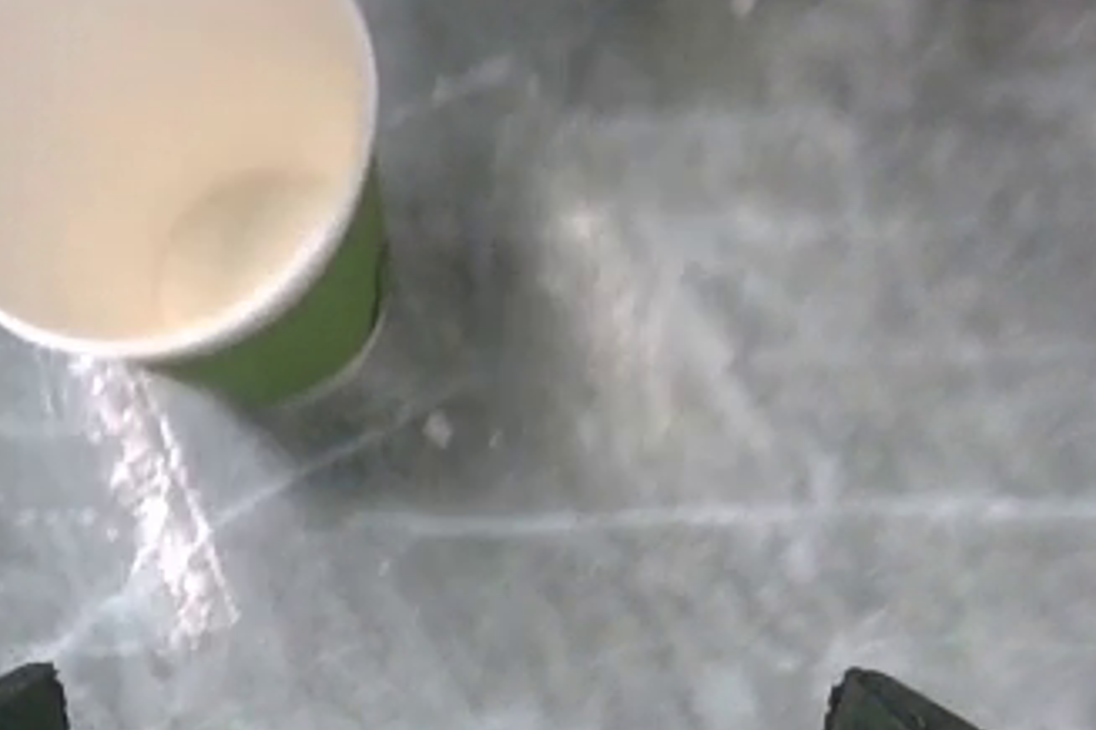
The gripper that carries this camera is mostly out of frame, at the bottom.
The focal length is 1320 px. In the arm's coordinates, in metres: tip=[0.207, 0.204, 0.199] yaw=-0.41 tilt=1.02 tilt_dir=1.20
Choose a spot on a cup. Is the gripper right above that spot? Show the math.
Cup: pixel (145, 115)
Going straight down, the gripper lands at: (525, 712)
Offset right in the image ≈ -0.086 m
Offset up in the image ≈ 0.137 m
Image right, in the arm's axes = (cos(yaw), sin(yaw)) = (cos(-0.41), sin(-0.41)) = (0.917, -0.399)
Image up, in the arm's axes = (-sin(yaw), cos(yaw)) = (0.399, 0.917)
Move = offset right × image right + offset up × image up = -0.086 × (0.917, -0.399) + 0.137 × (0.399, 0.917) = (-0.024, 0.160) m
New position = tip + move = (0.207, 0.204) + (-0.024, 0.160) = (0.183, 0.364) m
Length of the move = √((-0.024)² + 0.160²) = 0.162 m
Lined up (within 0.02 m)? 0.162 ≥ 0.02, so no
